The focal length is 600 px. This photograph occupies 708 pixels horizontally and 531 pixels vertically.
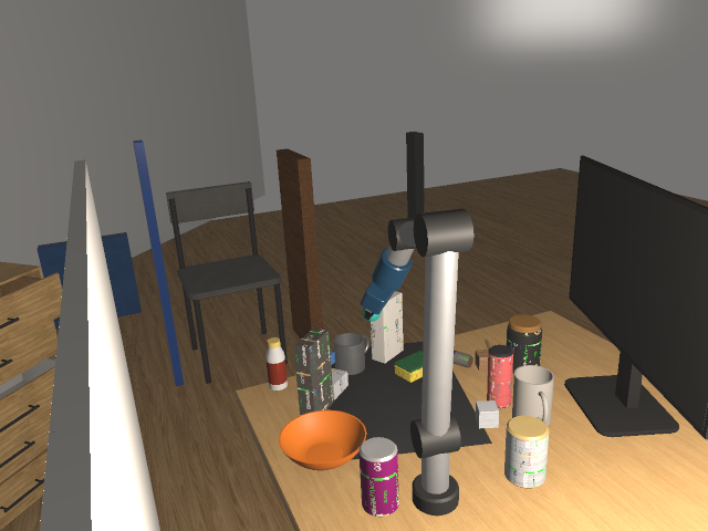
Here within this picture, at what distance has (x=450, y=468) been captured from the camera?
114.6cm

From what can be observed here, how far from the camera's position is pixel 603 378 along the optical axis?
4.588ft

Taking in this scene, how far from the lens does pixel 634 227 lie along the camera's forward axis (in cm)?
118.2

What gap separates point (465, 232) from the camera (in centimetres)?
83.7

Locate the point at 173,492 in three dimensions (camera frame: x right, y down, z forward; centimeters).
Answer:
(-64.8, 81.4, 214.6)

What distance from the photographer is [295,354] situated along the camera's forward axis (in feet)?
4.137

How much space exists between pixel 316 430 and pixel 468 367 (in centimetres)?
44.2

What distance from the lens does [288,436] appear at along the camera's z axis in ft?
3.971

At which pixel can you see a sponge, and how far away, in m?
[409,366], 1.450 m

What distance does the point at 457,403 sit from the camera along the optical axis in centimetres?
135.0

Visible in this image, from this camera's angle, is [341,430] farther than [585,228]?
No

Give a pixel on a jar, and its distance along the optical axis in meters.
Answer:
(524, 340), 1.410 meters

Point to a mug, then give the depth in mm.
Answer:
(533,394), 1221 mm

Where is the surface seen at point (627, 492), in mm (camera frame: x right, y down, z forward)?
(485, 403, 1062)

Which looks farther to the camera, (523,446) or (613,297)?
(613,297)

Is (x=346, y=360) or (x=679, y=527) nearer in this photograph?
(x=679, y=527)

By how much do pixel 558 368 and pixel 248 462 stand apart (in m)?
1.313

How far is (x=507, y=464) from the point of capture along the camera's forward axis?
43.13 inches

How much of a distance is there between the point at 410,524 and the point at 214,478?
4.540 feet

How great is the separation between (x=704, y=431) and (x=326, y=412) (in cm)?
69.2

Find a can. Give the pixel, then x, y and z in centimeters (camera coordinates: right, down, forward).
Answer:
(378, 476), at (4.2, 35.2, 100.2)
